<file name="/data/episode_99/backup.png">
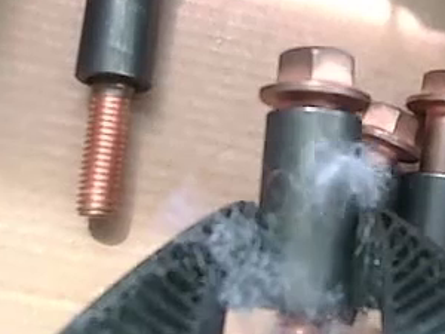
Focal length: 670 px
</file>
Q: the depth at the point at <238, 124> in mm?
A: 171 mm.
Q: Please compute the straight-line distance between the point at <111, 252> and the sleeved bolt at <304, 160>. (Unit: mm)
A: 74 mm.
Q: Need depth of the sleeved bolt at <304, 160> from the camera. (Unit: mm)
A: 106 mm.
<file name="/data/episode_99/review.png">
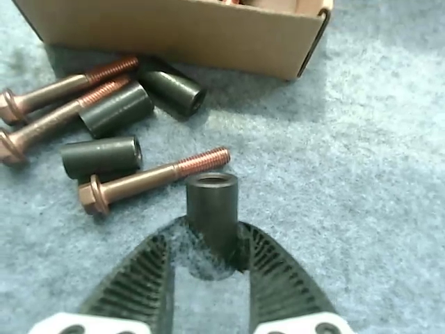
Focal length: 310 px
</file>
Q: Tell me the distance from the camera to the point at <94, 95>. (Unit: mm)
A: 165 mm.
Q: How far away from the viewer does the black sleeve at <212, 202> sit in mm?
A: 98 mm.
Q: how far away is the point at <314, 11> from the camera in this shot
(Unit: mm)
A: 152 mm.
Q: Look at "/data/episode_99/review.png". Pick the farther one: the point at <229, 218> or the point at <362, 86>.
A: The point at <362, 86>.
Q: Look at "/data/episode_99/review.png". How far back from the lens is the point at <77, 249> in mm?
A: 150 mm.
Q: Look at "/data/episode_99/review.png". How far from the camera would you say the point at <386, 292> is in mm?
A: 157 mm.
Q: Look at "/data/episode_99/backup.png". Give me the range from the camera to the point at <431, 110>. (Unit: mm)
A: 155 mm.
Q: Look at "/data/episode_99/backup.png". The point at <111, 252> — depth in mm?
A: 166 mm.
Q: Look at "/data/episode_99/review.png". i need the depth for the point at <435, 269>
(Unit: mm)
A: 162 mm.
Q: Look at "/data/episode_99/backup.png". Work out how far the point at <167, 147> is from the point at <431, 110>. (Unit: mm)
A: 66 mm.
